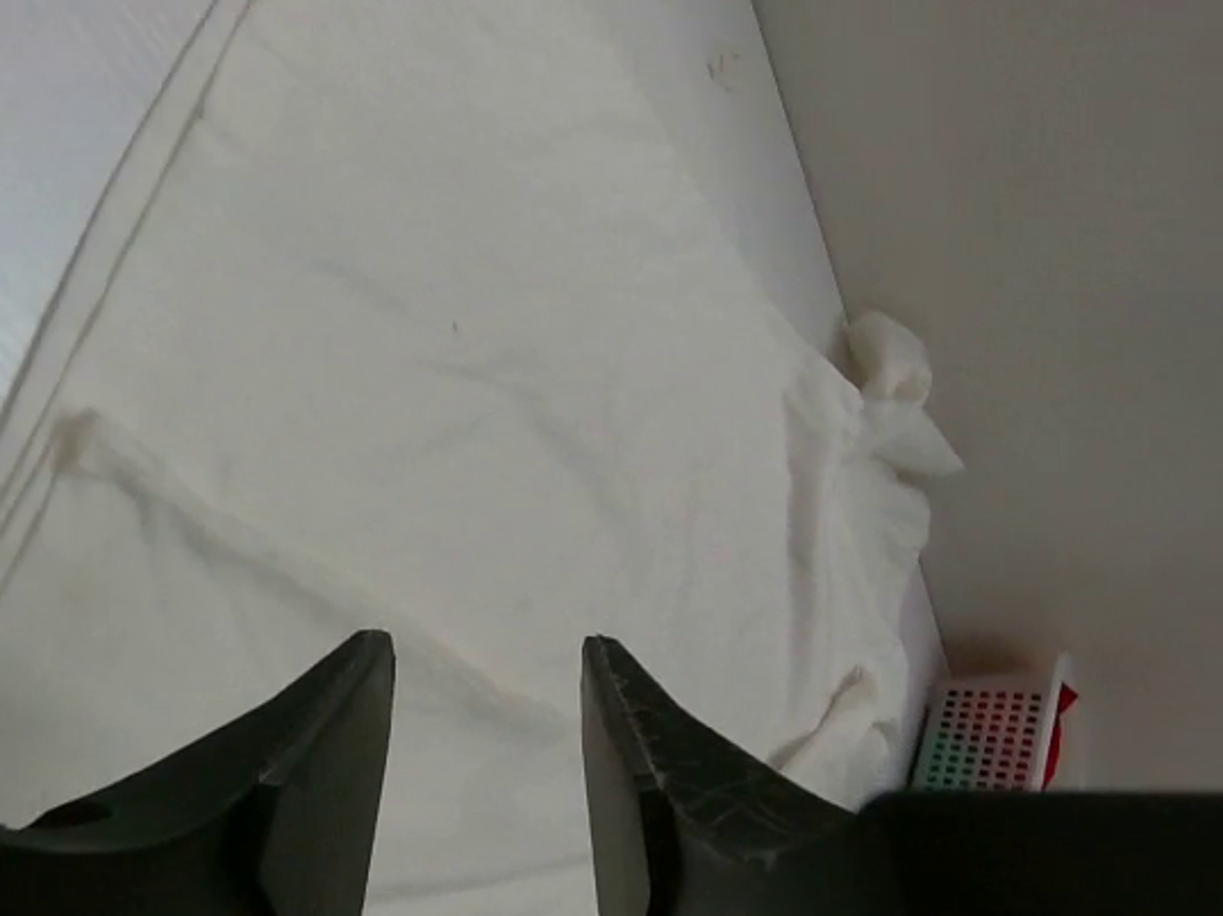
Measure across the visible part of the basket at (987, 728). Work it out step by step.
Actual size ≈ 10.7 cm
Edge pixels: (926, 722), (1062, 722)
Apparent size = 1062 - 926 = 136 px
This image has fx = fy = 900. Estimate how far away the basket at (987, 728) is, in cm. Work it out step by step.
Distance = focal length · actual size / apparent size = 900 · 10.7 / 136 = 70.8 cm
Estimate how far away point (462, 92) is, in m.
0.307
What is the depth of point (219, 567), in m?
0.248
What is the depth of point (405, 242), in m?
0.292
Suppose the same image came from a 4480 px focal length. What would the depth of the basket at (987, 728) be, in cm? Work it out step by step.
Distance = focal length · actual size / apparent size = 4480 · 10.7 / 136 = 352.5 cm
